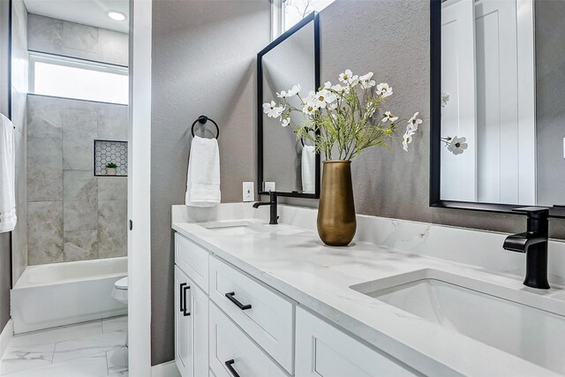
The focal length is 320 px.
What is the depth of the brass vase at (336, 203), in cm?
110.2
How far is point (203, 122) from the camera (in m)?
1.787
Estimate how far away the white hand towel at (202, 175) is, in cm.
173.2
